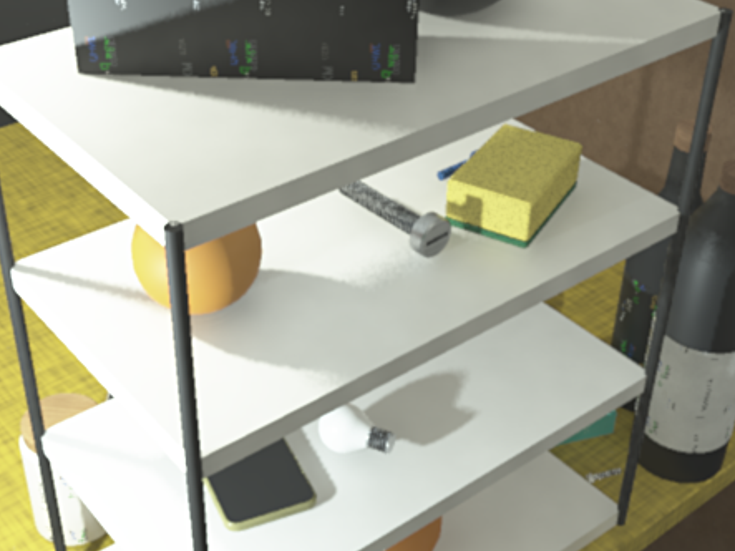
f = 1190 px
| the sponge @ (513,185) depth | 83.0 cm |
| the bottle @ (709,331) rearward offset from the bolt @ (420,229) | 20.3 cm |
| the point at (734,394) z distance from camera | 105.6 cm |
